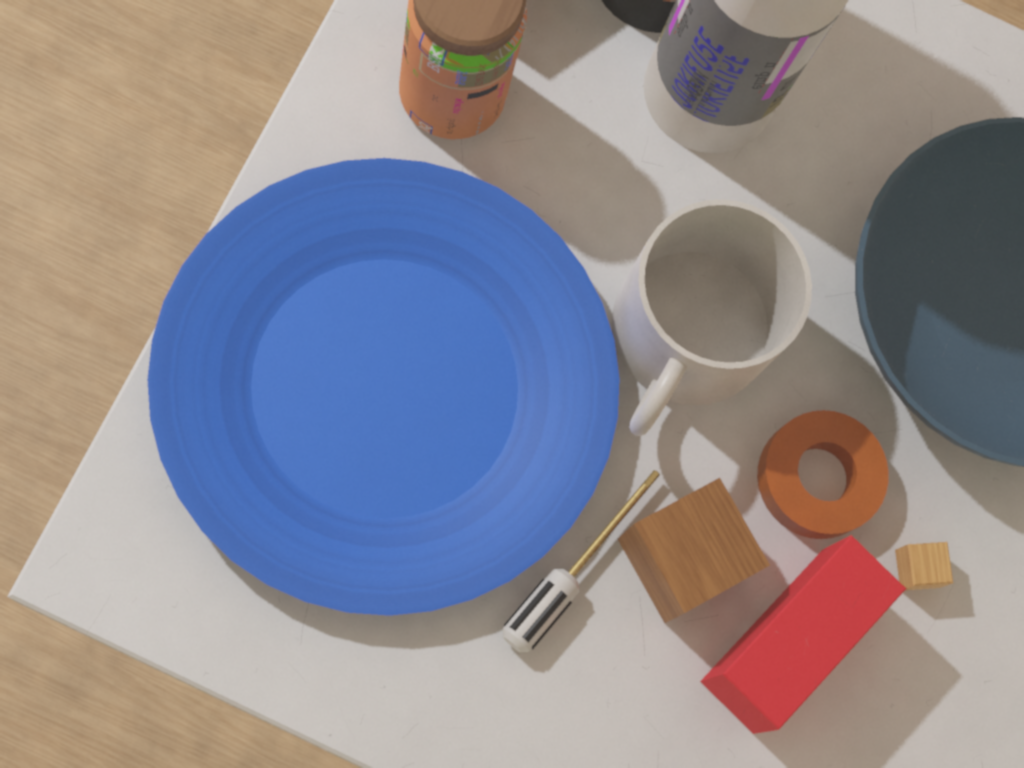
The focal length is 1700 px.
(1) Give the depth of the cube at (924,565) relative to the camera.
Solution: I'd estimate 89.2 cm.
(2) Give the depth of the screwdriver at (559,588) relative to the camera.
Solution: I'd estimate 87.2 cm.
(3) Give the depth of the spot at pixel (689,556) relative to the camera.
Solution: I'd estimate 85.0 cm.
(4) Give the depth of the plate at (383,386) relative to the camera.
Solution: I'd estimate 90.1 cm.
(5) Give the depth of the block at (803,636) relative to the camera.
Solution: I'd estimate 84.4 cm.
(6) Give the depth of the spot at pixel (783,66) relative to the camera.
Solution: I'd estimate 84.9 cm.
